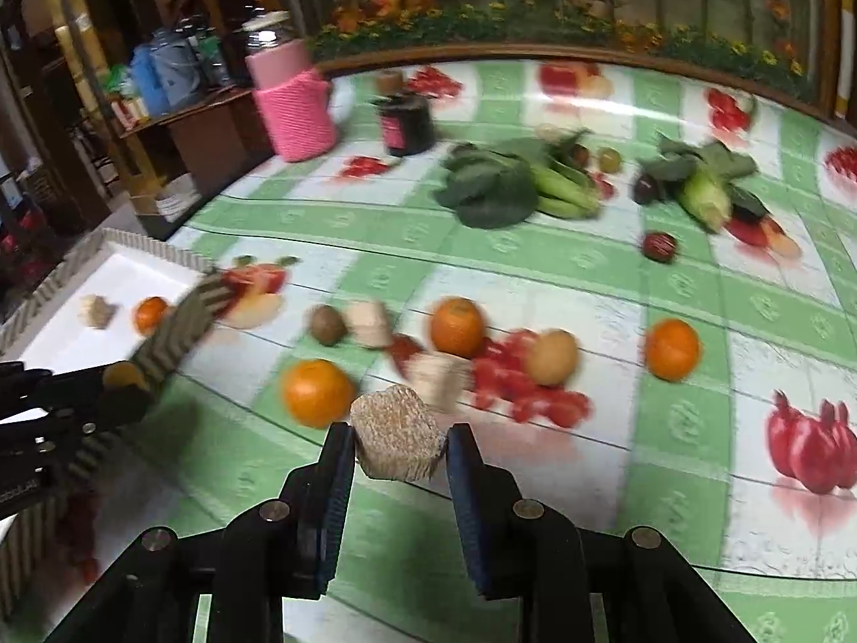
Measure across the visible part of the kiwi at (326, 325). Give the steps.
True size ≈ 2.3 cm
Opposite edges: (313, 309), (339, 341)
Size in pixels = sqrt((339 - 313)^2 + (341 - 309)^2) = 41 px
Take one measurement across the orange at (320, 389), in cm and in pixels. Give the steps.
True size ≈ 3.3 cm
Opposite edges: (286, 407), (348, 376)
Size in pixels = sqrt((348 - 286)^2 + (407 - 376)^2) = 69 px
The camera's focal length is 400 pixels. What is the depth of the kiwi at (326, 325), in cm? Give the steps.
Depth = focal length * true size / size in pixels = 400 * 2.3 / 41 = 22.4 cm
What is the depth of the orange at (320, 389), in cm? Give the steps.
Depth = focal length * true size / size in pixels = 400 * 3.3 / 69 = 19.1 cm
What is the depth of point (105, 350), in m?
0.261
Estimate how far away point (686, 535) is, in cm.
12.0
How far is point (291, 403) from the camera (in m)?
0.182
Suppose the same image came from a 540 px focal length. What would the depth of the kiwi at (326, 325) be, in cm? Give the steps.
Depth = focal length * true size / size in pixels = 540 * 2.3 / 41 = 30.3 cm
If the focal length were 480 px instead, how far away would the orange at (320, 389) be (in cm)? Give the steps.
Depth = focal length * true size / size in pixels = 480 * 3.3 / 69 = 23.0 cm
